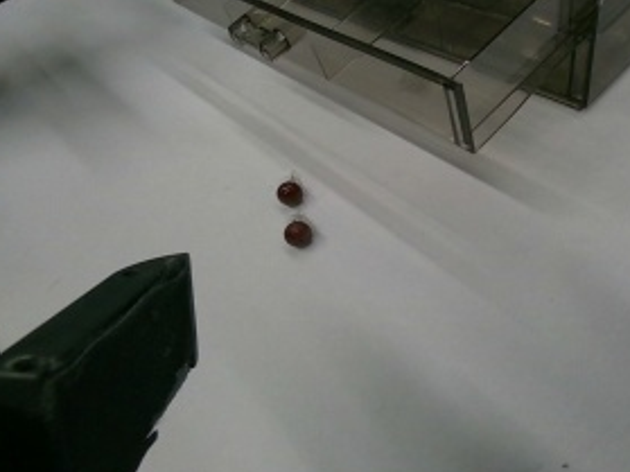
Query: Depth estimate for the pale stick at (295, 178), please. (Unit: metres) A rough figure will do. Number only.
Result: Not in frame.
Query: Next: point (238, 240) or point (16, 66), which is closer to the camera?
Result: point (238, 240)
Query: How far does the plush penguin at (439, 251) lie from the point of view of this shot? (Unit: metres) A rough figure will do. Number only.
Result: Not in frame.
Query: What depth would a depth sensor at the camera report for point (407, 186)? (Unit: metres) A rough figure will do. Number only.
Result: 0.20
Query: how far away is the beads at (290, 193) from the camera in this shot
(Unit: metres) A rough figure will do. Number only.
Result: 0.21
